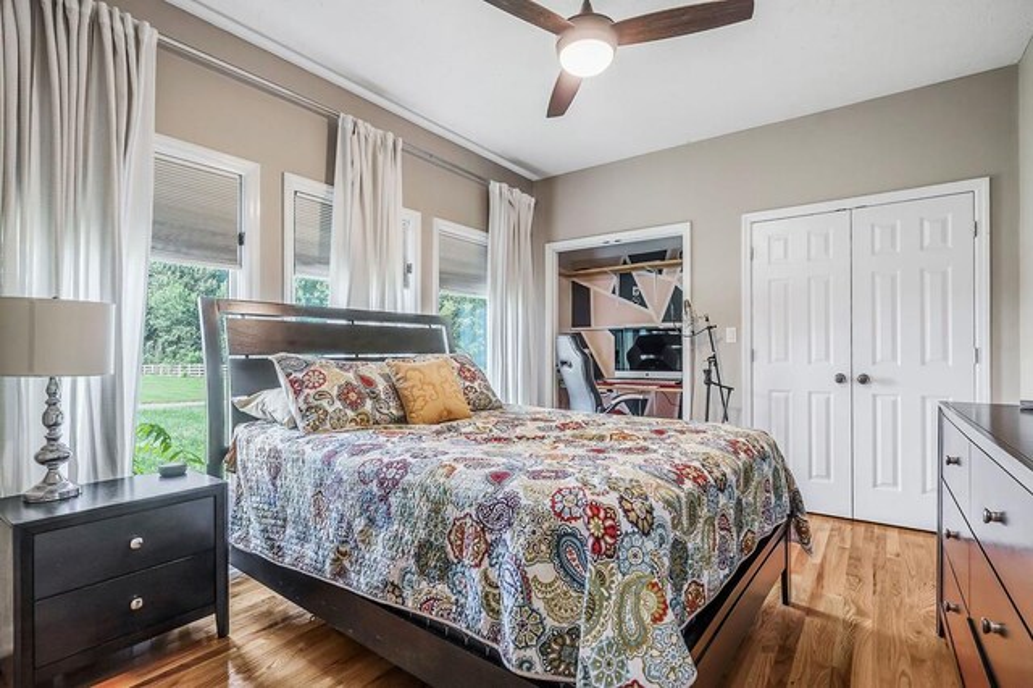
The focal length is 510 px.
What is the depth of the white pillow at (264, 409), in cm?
241.8
